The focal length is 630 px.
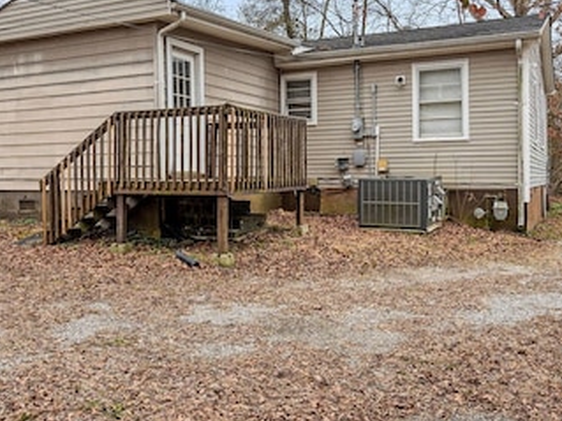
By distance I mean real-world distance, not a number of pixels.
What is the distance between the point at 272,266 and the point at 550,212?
10.9 meters

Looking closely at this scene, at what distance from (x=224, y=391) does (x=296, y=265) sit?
4.05m

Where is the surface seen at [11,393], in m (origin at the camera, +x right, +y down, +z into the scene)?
(-1.50, 1.02, 3.56)

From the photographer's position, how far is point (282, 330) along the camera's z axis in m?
4.95

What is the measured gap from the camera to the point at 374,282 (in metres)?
6.80

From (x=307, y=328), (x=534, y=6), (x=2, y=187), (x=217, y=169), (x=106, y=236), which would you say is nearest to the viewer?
(x=307, y=328)

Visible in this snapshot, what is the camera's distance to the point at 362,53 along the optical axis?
37.2 feet

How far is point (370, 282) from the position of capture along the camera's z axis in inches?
268

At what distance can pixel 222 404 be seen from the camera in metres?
3.45

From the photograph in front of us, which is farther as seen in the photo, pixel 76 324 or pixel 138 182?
pixel 138 182

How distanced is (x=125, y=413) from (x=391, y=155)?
8.90 metres

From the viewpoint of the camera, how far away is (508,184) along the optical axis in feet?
35.0

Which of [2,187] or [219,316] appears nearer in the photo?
[219,316]

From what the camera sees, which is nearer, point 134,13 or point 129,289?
point 129,289

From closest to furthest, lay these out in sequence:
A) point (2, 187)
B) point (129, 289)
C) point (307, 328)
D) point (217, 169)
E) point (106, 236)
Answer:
point (307, 328) < point (129, 289) < point (217, 169) < point (106, 236) < point (2, 187)

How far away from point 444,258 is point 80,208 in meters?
4.92

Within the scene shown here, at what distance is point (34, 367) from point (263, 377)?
1453 mm

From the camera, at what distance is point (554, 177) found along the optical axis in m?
26.3

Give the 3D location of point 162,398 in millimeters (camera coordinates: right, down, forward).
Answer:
(-648, 1031, 3511)

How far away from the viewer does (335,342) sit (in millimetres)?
4619

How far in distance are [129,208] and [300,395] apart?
5790 millimetres

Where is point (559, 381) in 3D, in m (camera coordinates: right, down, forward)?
(1.67, 1.02, 3.85)

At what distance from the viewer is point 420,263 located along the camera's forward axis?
796 cm
